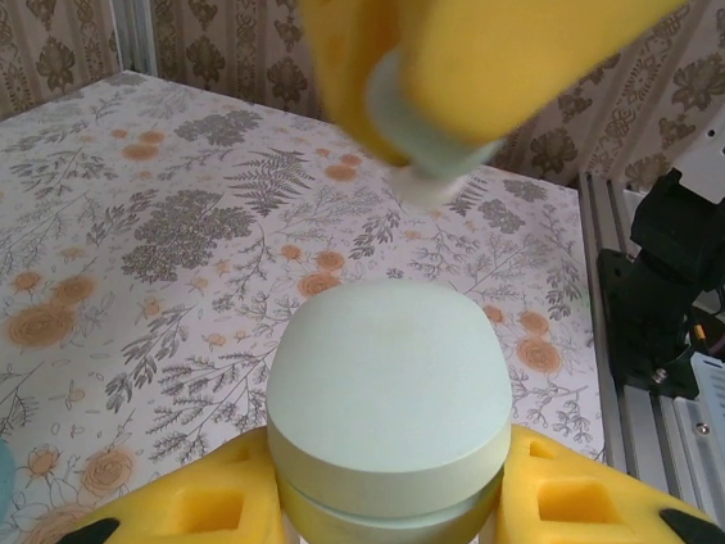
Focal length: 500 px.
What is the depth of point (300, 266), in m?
0.476
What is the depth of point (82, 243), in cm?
45.1
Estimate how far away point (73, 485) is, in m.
0.290
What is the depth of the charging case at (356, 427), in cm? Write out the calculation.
True size: about 3.6 cm
Endpoints: (268, 427), (510, 427)
Size in the image = 510 - 268 = 242 px
Distance from the camera = focal length * true size / size in the image = 500 * 3.6 / 242 = 7.4 cm
